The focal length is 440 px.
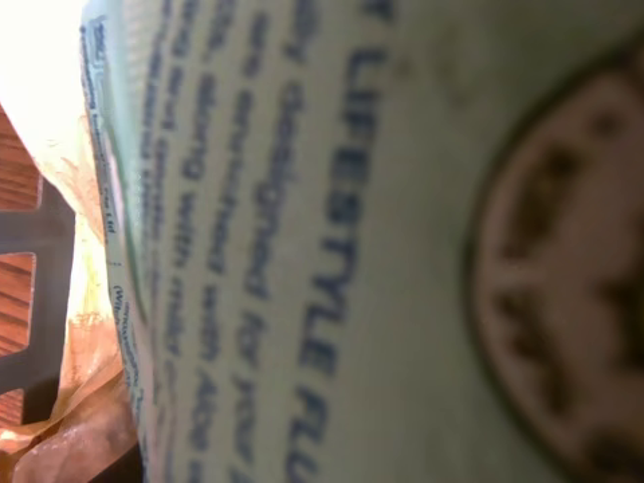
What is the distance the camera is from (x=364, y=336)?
45 mm

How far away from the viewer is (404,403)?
0.144 feet

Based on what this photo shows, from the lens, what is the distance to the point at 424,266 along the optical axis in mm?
43

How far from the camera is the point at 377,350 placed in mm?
44

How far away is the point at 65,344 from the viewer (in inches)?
4.42

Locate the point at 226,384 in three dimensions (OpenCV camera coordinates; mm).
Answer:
(-12, 18, 53)

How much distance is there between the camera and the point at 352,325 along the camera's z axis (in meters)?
0.045

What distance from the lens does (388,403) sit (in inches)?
1.75

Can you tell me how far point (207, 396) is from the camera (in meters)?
0.055

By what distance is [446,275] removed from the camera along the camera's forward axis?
43 mm
